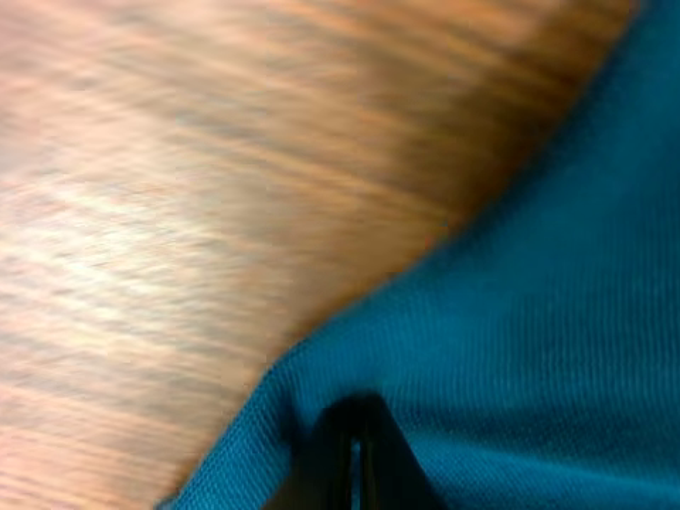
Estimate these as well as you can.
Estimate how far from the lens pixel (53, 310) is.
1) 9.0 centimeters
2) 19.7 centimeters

1

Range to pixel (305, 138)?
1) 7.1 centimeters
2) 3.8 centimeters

1

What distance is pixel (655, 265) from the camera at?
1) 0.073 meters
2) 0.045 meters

1

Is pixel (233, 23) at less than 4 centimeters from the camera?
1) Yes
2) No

2

